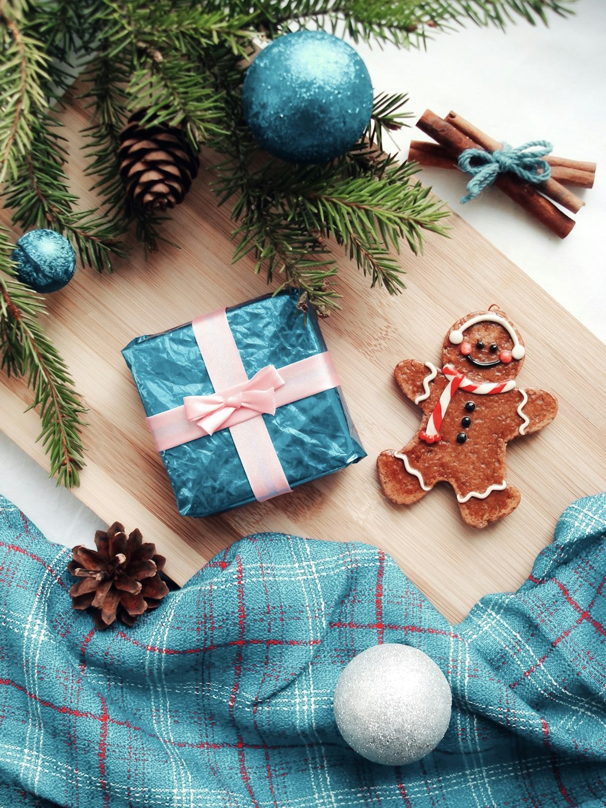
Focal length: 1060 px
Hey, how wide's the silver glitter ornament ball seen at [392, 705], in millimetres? 53 mm
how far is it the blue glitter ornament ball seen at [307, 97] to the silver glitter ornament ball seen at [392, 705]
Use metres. 0.257 m
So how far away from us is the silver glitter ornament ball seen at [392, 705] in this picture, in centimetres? 45.7 cm
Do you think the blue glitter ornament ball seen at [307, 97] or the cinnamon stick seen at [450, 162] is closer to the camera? the blue glitter ornament ball
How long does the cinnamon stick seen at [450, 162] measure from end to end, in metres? 0.094 m
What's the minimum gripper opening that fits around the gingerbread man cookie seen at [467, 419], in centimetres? 7.4 cm
